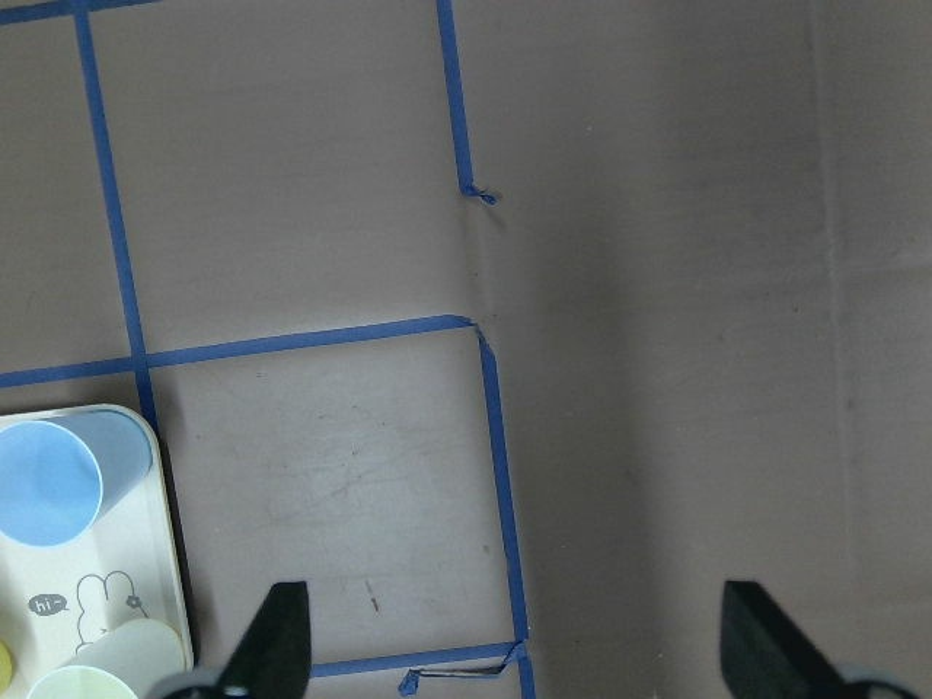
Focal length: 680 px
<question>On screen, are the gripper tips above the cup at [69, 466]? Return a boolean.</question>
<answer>false</answer>
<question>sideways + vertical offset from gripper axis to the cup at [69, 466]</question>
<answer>290mm to the left / 55mm down</answer>
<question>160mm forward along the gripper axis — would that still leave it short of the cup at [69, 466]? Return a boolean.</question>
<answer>true</answer>
